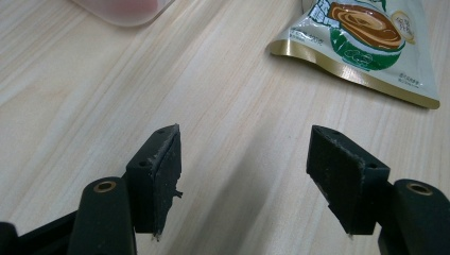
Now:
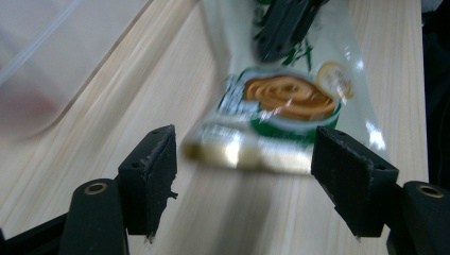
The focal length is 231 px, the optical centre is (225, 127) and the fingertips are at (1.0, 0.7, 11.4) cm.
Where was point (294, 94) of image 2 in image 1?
[367, 26]
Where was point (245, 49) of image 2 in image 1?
out of view
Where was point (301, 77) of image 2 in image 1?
[380, 12]
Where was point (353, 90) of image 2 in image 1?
[415, 40]
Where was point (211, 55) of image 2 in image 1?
out of view
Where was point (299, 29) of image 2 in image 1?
out of view
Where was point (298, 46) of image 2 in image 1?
out of view
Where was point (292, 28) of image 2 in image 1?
out of view
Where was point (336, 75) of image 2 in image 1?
[405, 23]
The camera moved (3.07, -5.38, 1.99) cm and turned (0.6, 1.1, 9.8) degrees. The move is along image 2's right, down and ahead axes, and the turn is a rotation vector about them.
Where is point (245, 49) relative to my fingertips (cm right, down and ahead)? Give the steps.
Same point in image 1: out of view, so can't triangulate
Depth by eye ~ 15.9 cm
Right of the camera = (x - centre x) * depth / focal length = (245 - 225) * 15.9 / 231 = 1.4 cm
Down from the camera = (y - centre y) * depth / focal length = (49 - 127) * 15.9 / 231 = -5.4 cm
From the fingertips = (right, down, depth) - fingertips = (1.4, -5.4, 15.9) - (1.0, 0.7, 11.4) = (0.4, -6.1, 4.5) cm
Would the fingertips close on that exact spot? no
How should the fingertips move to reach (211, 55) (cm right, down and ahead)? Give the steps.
Same point in image 1: out of view, so can't triangulate
Depth by eye ~ 16.2 cm
Right of the camera = (x - centre x) * depth / focal length = (211 - 225) * 16.2 / 231 = -1.0 cm
Down from the camera = (y - centre y) * depth / focal length = (55 - 127) * 16.2 / 231 = -5.0 cm
From the fingertips = (right, down, depth) - fingertips = (-1.0, -5.0, 16.2) - (1.0, 0.7, 11.4) = (-2.0, -5.7, 4.8) cm
Would the fingertips close on that exact spot? no
